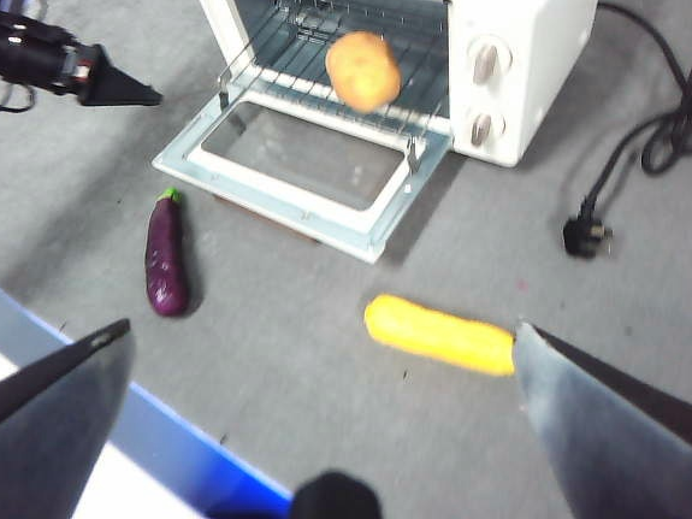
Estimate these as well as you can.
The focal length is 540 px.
In image space, the end effector points at the tan-orange potato at pixel (x=364, y=71) after moving up.
Straight-line range from the fingertips to the dark purple sweet potato at pixel (x=166, y=253): 17 inches.
In the plane perpendicular to the gripper's axis, the tool must move to align with the cream-white oven at pixel (x=533, y=15) by 6 inches to the right and 3 inches up.
Lining up the fingers on the long yellow bumpy vegetable at pixel (x=438, y=335) means moving them 4 inches to the right and 7 inches down.
To grasp the tan-orange potato at pixel (x=364, y=71), the jaws have to slide right.
